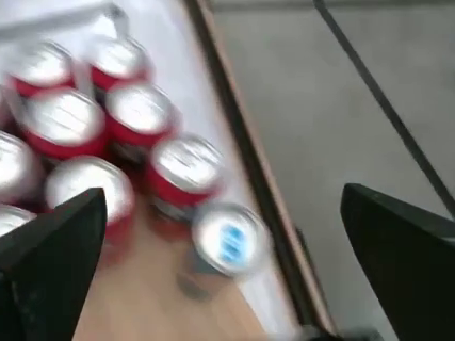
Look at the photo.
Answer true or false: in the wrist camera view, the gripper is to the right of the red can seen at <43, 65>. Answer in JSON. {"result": "true"}
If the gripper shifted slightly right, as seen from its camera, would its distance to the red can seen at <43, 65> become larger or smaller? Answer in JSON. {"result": "larger"}
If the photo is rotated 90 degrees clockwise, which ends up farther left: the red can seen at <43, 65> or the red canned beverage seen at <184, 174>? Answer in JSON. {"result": "the red canned beverage"}
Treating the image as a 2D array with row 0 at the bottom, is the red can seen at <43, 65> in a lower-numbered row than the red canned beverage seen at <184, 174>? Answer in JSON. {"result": "no"}
